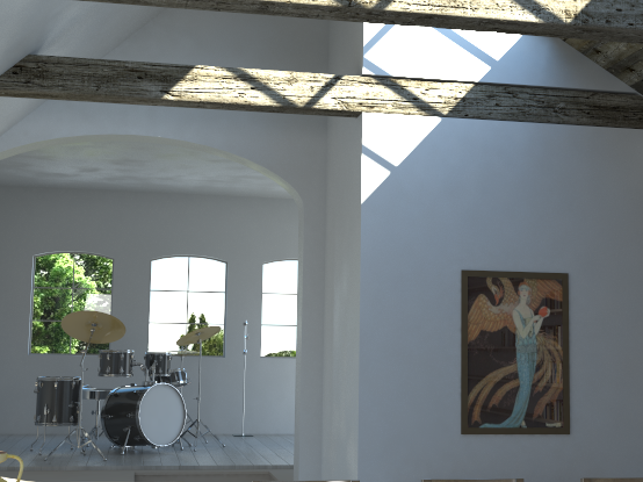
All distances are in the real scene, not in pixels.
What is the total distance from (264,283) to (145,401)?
3199mm

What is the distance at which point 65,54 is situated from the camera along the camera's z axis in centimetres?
689

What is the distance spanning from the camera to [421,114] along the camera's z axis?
674 cm

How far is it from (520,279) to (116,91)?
285 cm

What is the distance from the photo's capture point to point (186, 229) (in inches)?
504

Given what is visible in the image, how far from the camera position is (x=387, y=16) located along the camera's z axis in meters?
4.76

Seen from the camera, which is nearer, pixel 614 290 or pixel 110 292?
pixel 614 290

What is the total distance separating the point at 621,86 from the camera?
700cm

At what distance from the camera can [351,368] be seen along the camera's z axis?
22.1ft

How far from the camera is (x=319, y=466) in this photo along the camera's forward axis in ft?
25.1

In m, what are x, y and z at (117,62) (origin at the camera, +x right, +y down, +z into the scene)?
(-1.27, -1.11, 6.42)

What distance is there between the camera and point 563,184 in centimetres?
685

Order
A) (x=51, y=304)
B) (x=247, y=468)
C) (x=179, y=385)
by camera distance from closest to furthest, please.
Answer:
(x=247, y=468) → (x=179, y=385) → (x=51, y=304)

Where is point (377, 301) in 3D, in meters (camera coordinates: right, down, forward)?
(0.36, 0.38, 6.54)

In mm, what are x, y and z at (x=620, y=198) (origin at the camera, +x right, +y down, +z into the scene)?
(2018, -290, 6913)

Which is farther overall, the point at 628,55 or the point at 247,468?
the point at 247,468

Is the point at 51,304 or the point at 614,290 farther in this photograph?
the point at 51,304

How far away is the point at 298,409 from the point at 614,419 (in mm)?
2313

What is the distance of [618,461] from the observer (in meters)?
6.72

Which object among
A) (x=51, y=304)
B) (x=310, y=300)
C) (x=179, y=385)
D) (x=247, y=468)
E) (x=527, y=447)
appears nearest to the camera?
(x=527, y=447)

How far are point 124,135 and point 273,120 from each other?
3.67ft

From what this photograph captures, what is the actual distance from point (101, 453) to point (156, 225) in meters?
3.85

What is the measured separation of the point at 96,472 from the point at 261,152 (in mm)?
3259
